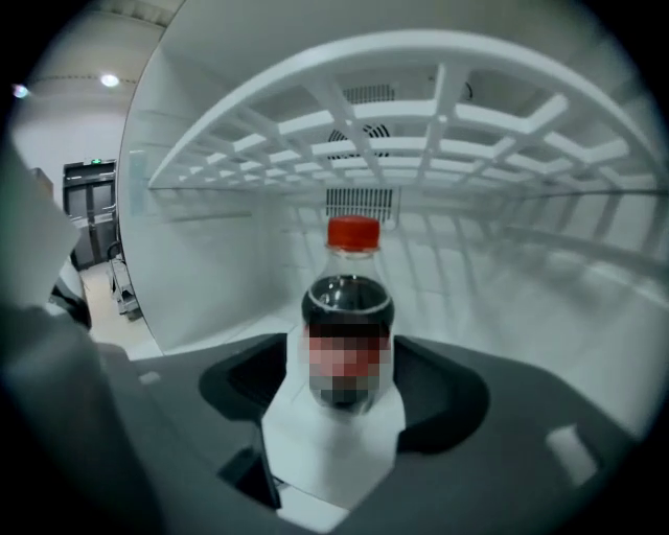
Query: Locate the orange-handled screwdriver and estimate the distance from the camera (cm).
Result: I don't see any orange-handled screwdriver in this image.
Query: I'd like the distance from the camera to pixel (263, 316).
Result: The depth at pixel (263, 316) is 24.0 centimeters.
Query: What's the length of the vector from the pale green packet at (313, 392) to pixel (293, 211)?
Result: There isn't a pale green packet in this view.
